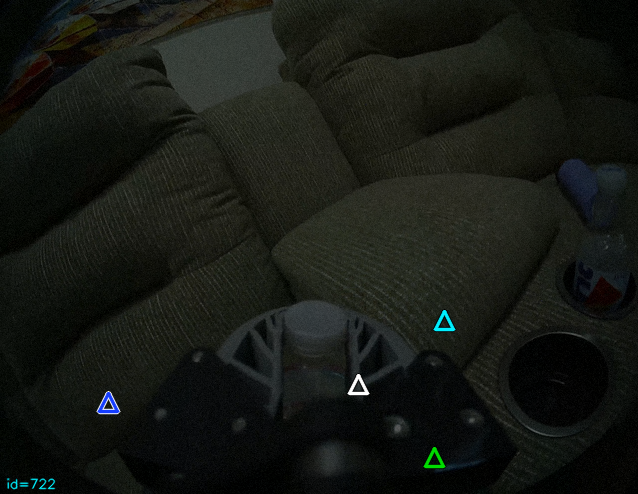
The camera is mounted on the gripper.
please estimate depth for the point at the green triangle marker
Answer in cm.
4.5
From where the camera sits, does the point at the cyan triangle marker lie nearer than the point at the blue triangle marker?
yes
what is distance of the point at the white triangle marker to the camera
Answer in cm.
7.2
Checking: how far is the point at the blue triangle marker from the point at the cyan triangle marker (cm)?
48.7
